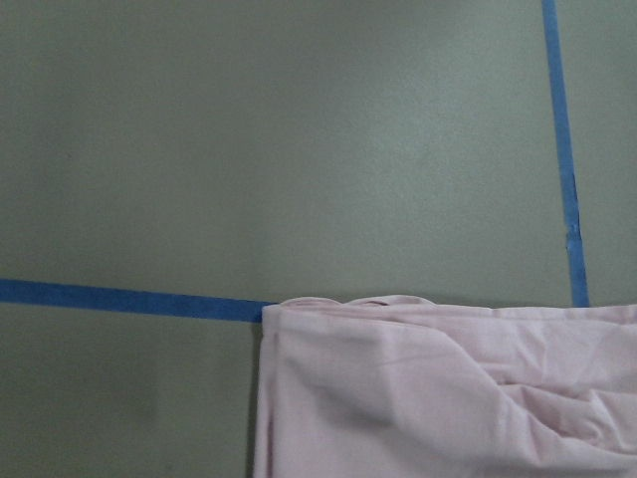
**Question:** How far is the point at (x=134, y=281) from me, looking through this camera? Use a full sentence.
**Answer:** The point at (x=134, y=281) is at a depth of 20.6 cm.

**Question:** Camera-to-point at (x=534, y=240) range? Use a full sentence.
**Answer:** The depth of the point at (x=534, y=240) is 25.0 cm.

**Question:** Tell me if the point at (x=339, y=96) is farther away than the point at (x=292, y=313).
**Answer:** yes

**Question:** camera to the point at (x=450, y=248) distance pls
Use a full sentence.
**Answer:** The estimated depth of the point at (x=450, y=248) from the camera is 23.9 cm.

**Question:** What's the camera's distance to the point at (x=495, y=206)? Use a full sentence.
**Answer:** The point at (x=495, y=206) is at a depth of 25.1 cm.

**Question:** Depth estimate for the point at (x=51, y=46), please. Use a full sentence.
**Answer:** The distance between the lens and the point at (x=51, y=46) is 22.6 cm.

**Question:** Say how far the point at (x=534, y=240) is from the point at (x=134, y=281). Use a full sentence.
**Answer:** The point at (x=534, y=240) and the point at (x=134, y=281) sit about 20.4 cm from each other.

